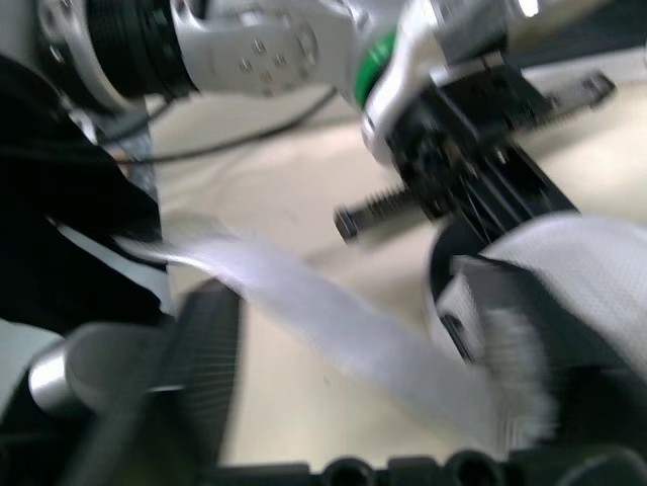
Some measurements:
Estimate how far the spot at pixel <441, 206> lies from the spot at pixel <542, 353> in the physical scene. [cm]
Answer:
9.7 centimetres
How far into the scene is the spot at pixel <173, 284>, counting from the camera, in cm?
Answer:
21.4 centimetres
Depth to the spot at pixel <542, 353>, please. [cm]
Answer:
6.6 centimetres
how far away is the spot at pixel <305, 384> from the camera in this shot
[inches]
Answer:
6.7 inches
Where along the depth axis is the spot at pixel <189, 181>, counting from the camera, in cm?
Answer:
27.0 centimetres
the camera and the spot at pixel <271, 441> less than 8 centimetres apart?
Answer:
no
